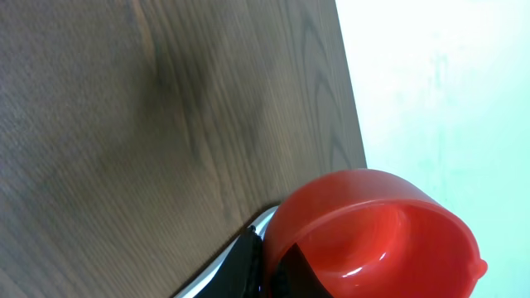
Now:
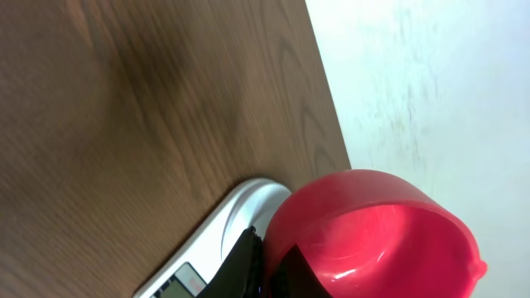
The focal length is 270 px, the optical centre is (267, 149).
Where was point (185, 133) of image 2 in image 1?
[224, 156]
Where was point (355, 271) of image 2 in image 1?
moved
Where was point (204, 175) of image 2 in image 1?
[237, 198]
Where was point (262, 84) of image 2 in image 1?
[297, 114]
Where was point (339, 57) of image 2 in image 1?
[372, 94]
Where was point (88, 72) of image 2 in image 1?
[150, 94]
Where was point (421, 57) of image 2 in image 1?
[454, 101]
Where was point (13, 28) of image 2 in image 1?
[99, 54]
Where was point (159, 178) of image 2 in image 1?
[197, 196]
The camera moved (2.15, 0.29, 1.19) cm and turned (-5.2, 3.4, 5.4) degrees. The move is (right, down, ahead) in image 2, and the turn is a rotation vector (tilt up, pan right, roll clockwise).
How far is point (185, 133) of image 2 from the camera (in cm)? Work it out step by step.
Same point in image 1: (224, 156)
Lens distortion: small
With the camera's turn undone = (224, 156) rotated by (5.2, -3.4, -5.4) degrees = (207, 136)
Disparity in x = 207 - 185 = 22 px
Pixels from centre = 207 - 267 = -60 px
Depth = (focal length * move right - pixels from centre * move ahead) / disparity = (270 * 2.15 - (-60) * 1.19) / 22 = (580.5 - (-71.4)) / 22 = 651.9 / 22 = 29.6 cm
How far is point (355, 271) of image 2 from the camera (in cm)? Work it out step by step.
Same point in image 1: it moved, so can't triangulate
Estimated depth ~ 11.0 cm
